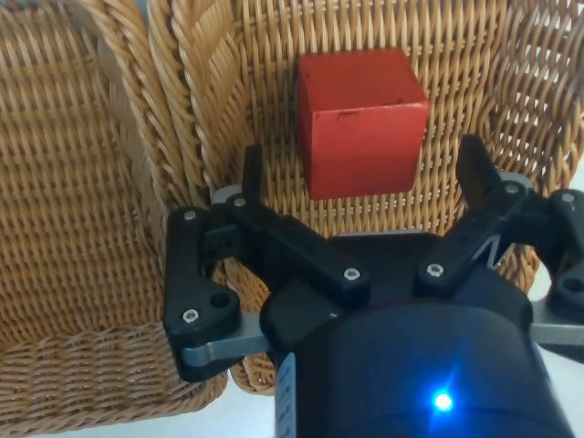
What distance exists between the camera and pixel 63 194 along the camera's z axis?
305 millimetres

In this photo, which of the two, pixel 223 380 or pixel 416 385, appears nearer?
pixel 416 385

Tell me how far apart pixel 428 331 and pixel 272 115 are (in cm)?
19.4

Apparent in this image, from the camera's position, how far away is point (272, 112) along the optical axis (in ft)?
0.935

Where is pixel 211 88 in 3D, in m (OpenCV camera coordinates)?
(-0.034, -0.058, 0.230)

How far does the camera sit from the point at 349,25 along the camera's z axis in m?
0.259

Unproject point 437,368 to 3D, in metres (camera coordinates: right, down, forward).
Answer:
(0.027, 0.026, 0.106)

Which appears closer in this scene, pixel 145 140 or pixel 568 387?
pixel 145 140

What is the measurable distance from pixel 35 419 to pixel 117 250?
0.131 metres

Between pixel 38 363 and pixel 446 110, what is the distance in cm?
31.2

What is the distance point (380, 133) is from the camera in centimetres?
24.1

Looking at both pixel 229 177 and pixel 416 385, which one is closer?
pixel 416 385

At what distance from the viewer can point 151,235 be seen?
0.334 m

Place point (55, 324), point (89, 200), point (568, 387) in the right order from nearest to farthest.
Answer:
point (89, 200)
point (55, 324)
point (568, 387)

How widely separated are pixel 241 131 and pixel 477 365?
0.635ft

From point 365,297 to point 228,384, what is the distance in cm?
36.9

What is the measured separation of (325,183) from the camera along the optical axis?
25.7 centimetres

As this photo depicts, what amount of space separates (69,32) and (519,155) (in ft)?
0.753

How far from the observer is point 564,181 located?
284 millimetres

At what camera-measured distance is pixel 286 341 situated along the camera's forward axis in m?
0.129

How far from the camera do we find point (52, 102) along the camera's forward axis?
0.268 metres

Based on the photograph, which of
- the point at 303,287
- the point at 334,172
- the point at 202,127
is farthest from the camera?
the point at 334,172

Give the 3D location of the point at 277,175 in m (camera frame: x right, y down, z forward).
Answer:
(-0.009, -0.030, 0.312)
